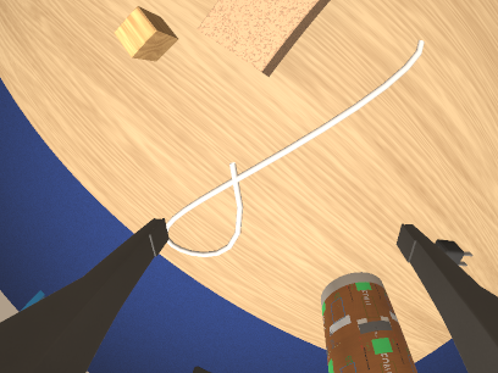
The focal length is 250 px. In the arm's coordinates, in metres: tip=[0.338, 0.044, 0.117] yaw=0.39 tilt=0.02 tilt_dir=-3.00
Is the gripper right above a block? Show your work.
Block: at (145, 35)
Spot straight below the gripper: (286, 170)
Gap right in the image: about -0.094 m
Gap up in the image: about 0.103 m
Image right, in the arm's axes = (cos(yaw), sin(yaw)) = (cos(0.39), sin(0.39)) = (0.925, 0.380)
Image up, in the arm's axes = (-sin(yaw), cos(yaw)) = (-0.380, 0.925)
Move = gap right * image right + gap up * image up = -0.094 * (0.925, 0.380) + 0.103 * (-0.380, 0.925) = (-0.126, 0.060) m
Target = tip + move = (0.338, 0.044) + (-0.126, 0.060) = (0.212, 0.104) m
Length of the move = sqrt((-0.126)^2 + 0.060^2) = 0.140 m
Lined up (within 0.02 m)? 0.140 >= 0.02, so no
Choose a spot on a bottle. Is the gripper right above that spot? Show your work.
Bottle: at (366, 344)
Spot straight below the gripper: (286, 170)
Gap right in the image: about 0.064 m
Gap up in the image: about -0.106 m
Image right, in the arm's axes = (cos(yaw), sin(yaw)) = (cos(0.39), sin(0.39)) = (0.925, 0.380)
Image up, in the arm's axes = (-sin(yaw), cos(yaw)) = (-0.380, 0.925)
Move = gap right * image right + gap up * image up = 0.064 * (0.925, 0.380) + (-0.106) * (-0.380, 0.925) = (0.099, -0.074) m
Target = tip + move = (0.338, 0.044) + (0.099, -0.074) = (0.437, -0.030) m
Length of the move = sqrt(0.099^2 + (-0.074)^2) = 0.124 m
Lined up (within 0.02 m)? 0.124 >= 0.02, so no
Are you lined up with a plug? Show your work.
Plug: at (453, 250)
Spot straight below the gripper: (286, 170)
Gap right in the image: about 0.163 m
Gap up in the image: about -0.069 m
Image right, in the arm's axes = (cos(yaw), sin(yaw)) = (cos(0.39), sin(0.39)) = (0.925, 0.380)
Image up, in the arm's axes = (-sin(yaw), cos(yaw)) = (-0.380, 0.925)
Move = gap right * image right + gap up * image up = 0.163 * (0.925, 0.380) + (-0.069) * (-0.380, 0.925) = (0.177, -0.002) m
Target = tip + move = (0.338, 0.044) + (0.177, -0.002) = (0.515, 0.042) m
Length of the move = sqrt(0.177^2 + (-0.002)^2) = 0.177 m
Lined up (within 0.02 m)? 0.177 >= 0.02, so no
